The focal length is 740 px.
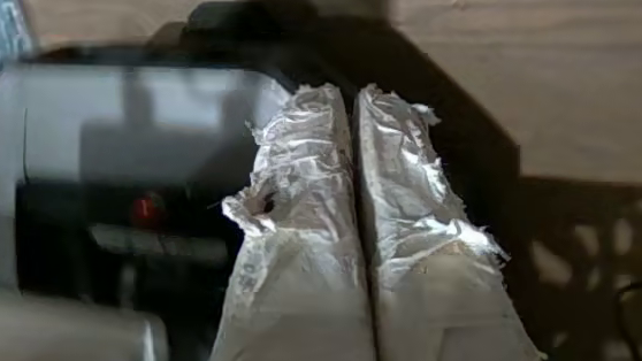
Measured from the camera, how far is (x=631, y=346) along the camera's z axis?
2.620ft

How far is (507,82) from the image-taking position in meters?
0.72

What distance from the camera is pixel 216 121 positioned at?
607 millimetres

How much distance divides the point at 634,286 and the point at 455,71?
0.28 m

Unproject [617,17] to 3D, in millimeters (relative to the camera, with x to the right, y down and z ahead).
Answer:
(260, -144, 665)

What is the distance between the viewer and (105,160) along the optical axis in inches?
25.73

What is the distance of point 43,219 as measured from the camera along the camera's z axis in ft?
2.27

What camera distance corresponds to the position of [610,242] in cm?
75.7

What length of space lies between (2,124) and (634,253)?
0.62m

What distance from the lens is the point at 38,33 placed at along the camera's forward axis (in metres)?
0.88

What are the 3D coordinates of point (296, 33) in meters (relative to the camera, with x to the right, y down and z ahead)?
(-0.027, -0.151, 0.769)

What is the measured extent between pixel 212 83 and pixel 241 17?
186 millimetres

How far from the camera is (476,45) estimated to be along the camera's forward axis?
71.6 cm

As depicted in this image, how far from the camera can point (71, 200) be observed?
683mm

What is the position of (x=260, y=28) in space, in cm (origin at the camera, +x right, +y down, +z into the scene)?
(-6.4, -15.6, 75.8)

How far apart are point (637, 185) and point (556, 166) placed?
2.99 inches

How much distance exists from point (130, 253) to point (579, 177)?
1.427 feet

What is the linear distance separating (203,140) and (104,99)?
96 millimetres
